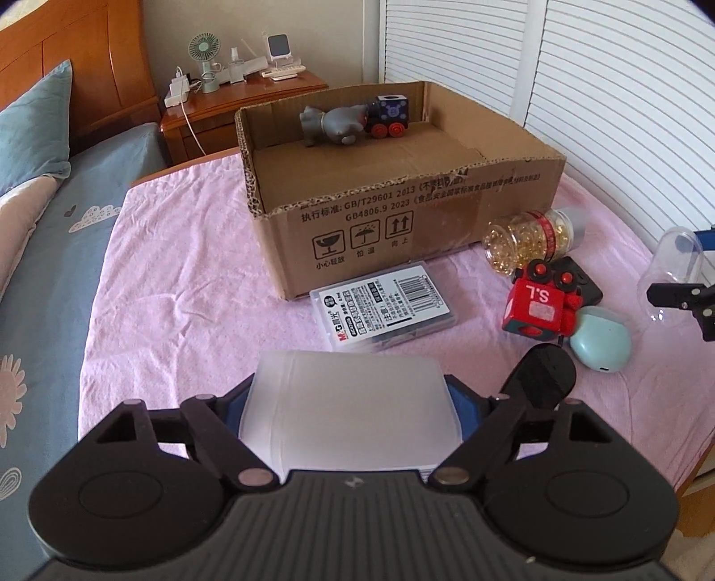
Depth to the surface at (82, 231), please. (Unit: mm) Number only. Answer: 453
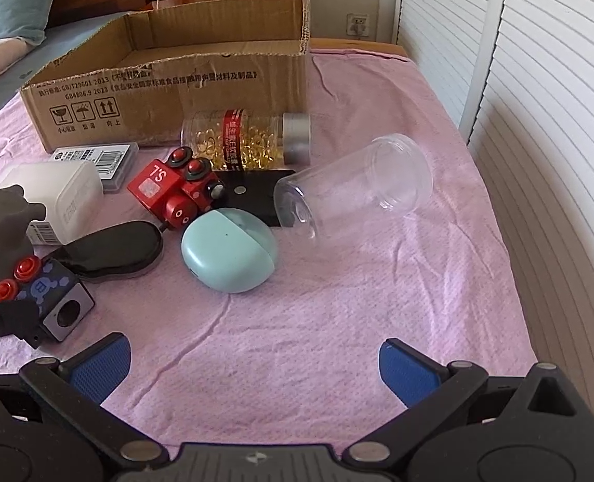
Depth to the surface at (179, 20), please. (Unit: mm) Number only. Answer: 443
